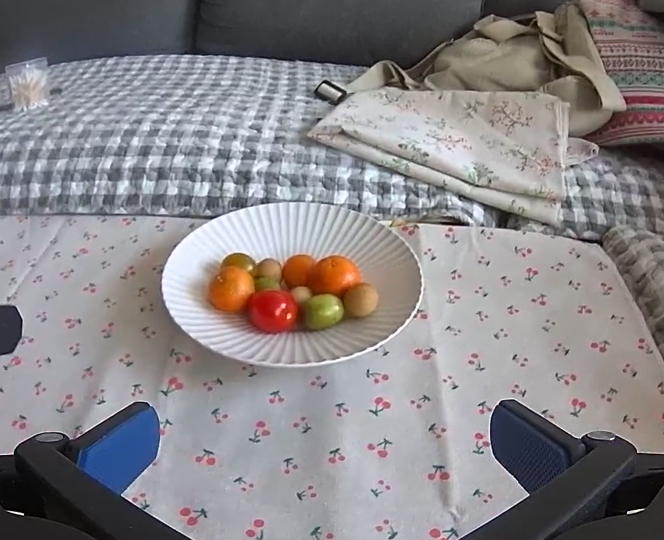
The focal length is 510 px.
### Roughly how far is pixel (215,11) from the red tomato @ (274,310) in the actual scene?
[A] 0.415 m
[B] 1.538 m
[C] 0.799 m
C

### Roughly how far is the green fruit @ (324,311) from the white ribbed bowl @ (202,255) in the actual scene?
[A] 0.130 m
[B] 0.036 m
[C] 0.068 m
A

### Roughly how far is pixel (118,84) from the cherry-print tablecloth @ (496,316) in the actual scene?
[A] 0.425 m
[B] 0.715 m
B

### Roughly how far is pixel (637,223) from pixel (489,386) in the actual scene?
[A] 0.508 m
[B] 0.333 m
B

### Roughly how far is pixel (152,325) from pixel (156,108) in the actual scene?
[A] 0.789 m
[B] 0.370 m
B

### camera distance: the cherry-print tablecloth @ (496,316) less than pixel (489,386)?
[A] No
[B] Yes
A

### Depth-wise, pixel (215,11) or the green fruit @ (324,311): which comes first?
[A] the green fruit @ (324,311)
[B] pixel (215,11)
A

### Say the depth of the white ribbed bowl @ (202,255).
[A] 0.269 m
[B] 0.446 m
B

